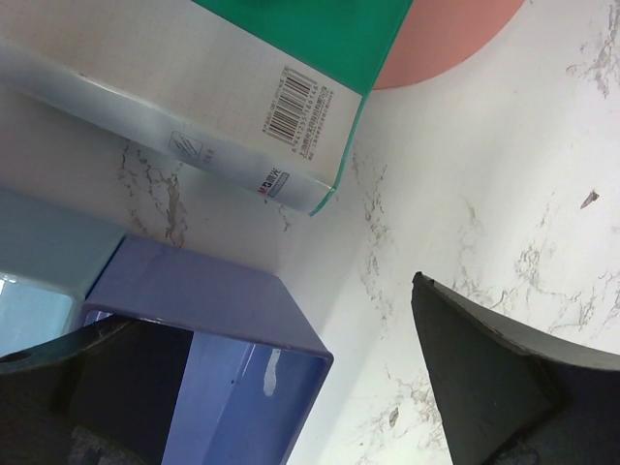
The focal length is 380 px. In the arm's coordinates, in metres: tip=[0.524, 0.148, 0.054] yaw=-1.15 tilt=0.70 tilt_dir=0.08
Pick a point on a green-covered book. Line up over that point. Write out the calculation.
Green-covered book: pixel (329, 29)
Spot straight below the gripper: (283, 260)
Gap right in the image ≈ 0.011 m
Gap up in the image ≈ 0.093 m
Image right, in the arm's axes = (cos(yaw), sin(yaw)) = (cos(-1.15), sin(-1.15)) = (0.408, -0.913)
Image up, in the arm's axes = (-sin(yaw), cos(yaw)) = (0.913, 0.408)
Move = gap right * image right + gap up * image up = 0.011 * (0.408, -0.913) + 0.093 * (0.913, 0.408) = (0.089, 0.028) m
Goal = tip + move = (0.524, 0.148) + (0.089, 0.028) = (0.613, 0.176) m
Distance to move = sqrt(0.089^2 + 0.028^2) = 0.093 m
Lined up to begin with (within 0.02 m)? 0.093 >= 0.02, so no
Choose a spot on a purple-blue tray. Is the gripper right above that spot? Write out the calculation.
Purple-blue tray: pixel (213, 387)
Spot straight below the gripper: (283, 260)
Gap right in the image ≈ -0.037 m
Gap up in the image ≈ -0.065 m
Image right, in the arm's axes = (cos(yaw), sin(yaw)) = (cos(-1.15), sin(-1.15)) = (0.408, -0.913)
Image up, in the arm's axes = (-sin(yaw), cos(yaw)) = (0.913, 0.408)
Move = gap right * image right + gap up * image up = -0.037 * (0.408, -0.913) + (-0.065) * (0.913, 0.408) = (-0.074, 0.007) m
Goal = tip + move = (0.524, 0.148) + (-0.074, 0.007) = (0.450, 0.155) m
Distance to move = sqrt((-0.074)^2 + 0.007^2) = 0.074 m
Lined up (within 0.02 m)? 0.074 >= 0.02, so no
